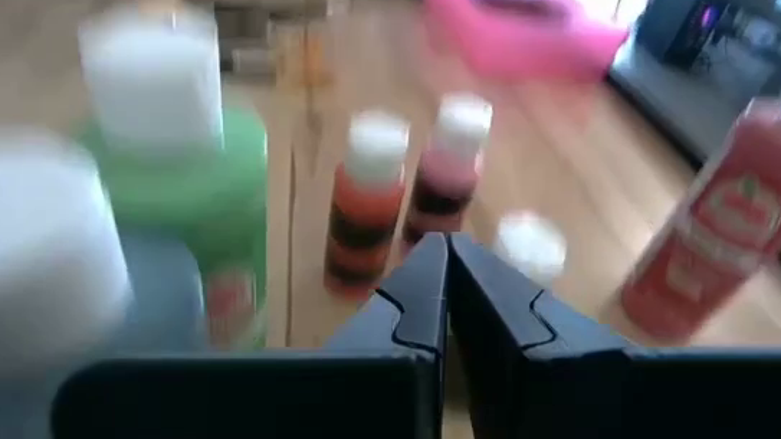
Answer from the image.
If the gripper moves 23 centimetres in the direction it points, is it still short of the red bottle at (367, 195), or not? Write 1 for yes and 0 for no. 0
The red bottle at (367, 195): left or right of the hand? left
Determine how far the end effector tips are from the white cap at (531, 245). Measure in centimeters. 6.6
Going 10 centimetres along the direction the fingers point: short of the pink paint bottle at (448, 174) still? Write 1 for yes and 0 for no. 1
Does the ray from the fingers go within 1 centimetre of the pink paint bottle at (448, 174)? Write 1 for yes and 0 for no. 0
